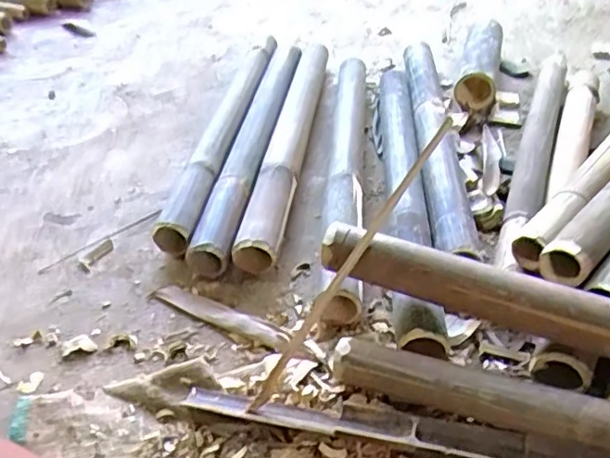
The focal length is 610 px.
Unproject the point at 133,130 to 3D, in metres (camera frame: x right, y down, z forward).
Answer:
(-0.299, -0.172, 1.058)

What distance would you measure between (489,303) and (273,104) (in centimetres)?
57.2

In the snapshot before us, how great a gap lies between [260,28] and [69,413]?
3.227ft

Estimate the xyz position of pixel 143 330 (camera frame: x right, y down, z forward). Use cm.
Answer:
(-19.3, 12.1, 72.6)

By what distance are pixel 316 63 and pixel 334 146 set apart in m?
0.30

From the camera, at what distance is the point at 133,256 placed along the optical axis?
2.683ft

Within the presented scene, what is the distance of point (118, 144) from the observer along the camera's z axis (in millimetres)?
1021

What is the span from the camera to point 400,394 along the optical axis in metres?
0.60

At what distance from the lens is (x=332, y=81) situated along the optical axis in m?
1.16

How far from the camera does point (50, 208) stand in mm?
896

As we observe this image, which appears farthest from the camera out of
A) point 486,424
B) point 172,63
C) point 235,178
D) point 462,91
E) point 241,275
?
point 172,63

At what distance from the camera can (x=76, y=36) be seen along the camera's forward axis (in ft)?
4.45

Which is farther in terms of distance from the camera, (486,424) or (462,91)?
(462,91)

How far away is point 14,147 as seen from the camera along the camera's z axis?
1.04 m

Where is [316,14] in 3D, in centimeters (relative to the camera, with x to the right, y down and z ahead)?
(2.7, -50.0, 141.9)

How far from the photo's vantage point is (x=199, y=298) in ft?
2.48

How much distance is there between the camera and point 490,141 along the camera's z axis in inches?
37.42

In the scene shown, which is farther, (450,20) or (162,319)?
(450,20)

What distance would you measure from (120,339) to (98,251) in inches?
6.35

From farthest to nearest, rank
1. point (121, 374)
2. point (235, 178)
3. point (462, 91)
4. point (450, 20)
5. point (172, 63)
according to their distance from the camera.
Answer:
point (450, 20)
point (172, 63)
point (462, 91)
point (235, 178)
point (121, 374)

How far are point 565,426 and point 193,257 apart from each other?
451mm

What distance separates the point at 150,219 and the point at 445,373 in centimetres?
46.1
